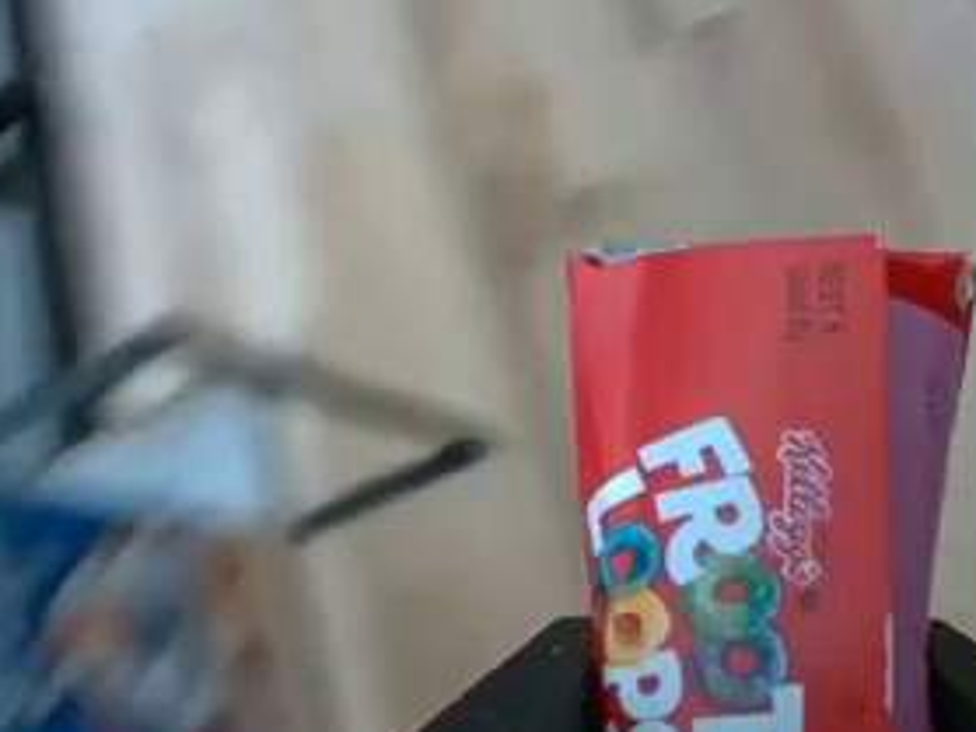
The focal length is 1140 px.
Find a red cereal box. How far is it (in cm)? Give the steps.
Pixel: (771, 348)
Opposite edges: (599, 644), (921, 644)
Span in the image = 921 - 599 = 322 px
True span ≈ 2.4 cm
Distance from the camera = focal length · true span / span in the image = 1140 · 2.4 / 322 = 8.5 cm
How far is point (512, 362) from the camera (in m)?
0.48
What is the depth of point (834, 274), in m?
0.09
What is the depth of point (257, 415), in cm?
34.1
